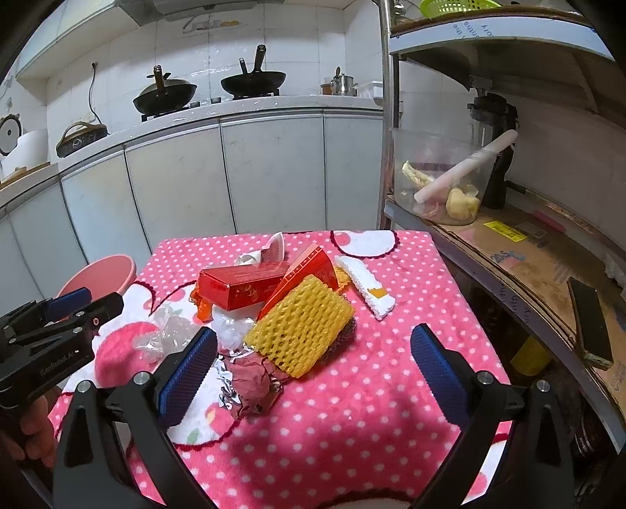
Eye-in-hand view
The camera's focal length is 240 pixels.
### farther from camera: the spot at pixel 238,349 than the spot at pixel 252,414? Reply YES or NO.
YES.

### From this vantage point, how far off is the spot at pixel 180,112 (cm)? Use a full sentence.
The z-distance from the camera to the spot at pixel 180,112 is 63.5 cm.

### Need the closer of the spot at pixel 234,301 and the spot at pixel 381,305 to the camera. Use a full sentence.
Of the spot at pixel 234,301 and the spot at pixel 381,305, the one in front from the camera's view is the spot at pixel 234,301.

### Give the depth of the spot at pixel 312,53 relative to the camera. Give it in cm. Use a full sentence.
The z-distance from the camera to the spot at pixel 312,53 is 107.6 cm.

